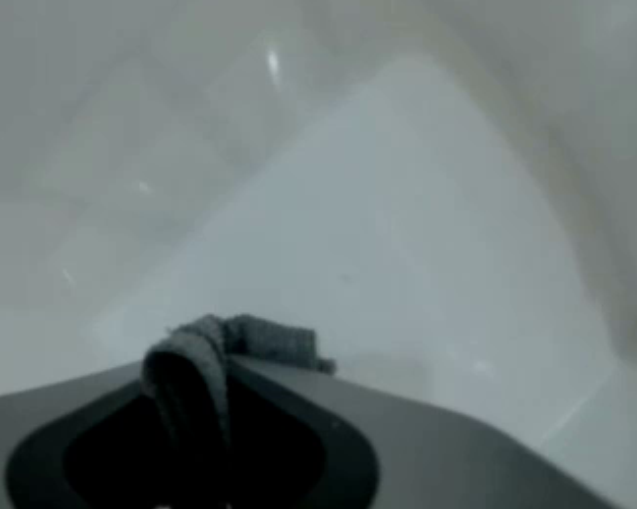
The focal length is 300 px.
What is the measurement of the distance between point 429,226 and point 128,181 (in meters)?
0.13

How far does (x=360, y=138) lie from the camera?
0.12 meters

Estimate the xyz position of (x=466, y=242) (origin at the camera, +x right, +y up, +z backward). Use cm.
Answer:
(6.1, 0.4, -12.5)

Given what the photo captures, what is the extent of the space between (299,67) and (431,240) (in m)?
0.09

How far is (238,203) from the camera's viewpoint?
0.380ft

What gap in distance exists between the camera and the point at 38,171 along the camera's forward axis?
0.09m

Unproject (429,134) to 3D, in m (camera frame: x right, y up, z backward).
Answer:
(0.046, 0.045, -0.117)

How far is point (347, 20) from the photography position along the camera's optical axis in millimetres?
104

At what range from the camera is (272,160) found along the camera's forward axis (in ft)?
0.37

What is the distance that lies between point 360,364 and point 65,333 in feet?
0.48

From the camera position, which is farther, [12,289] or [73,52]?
[12,289]

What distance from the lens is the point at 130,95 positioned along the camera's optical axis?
0.316 ft

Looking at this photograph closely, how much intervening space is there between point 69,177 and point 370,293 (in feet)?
0.47

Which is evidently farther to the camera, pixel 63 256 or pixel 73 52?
pixel 63 256

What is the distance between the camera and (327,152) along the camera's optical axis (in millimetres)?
116

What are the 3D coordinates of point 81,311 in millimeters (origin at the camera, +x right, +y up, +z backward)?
(-114, -34, -116)

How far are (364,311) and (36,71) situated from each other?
0.582 ft

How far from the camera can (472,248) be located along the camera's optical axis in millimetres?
125

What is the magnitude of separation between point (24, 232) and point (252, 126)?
0.420 feet

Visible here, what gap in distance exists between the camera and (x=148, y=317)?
12.1cm
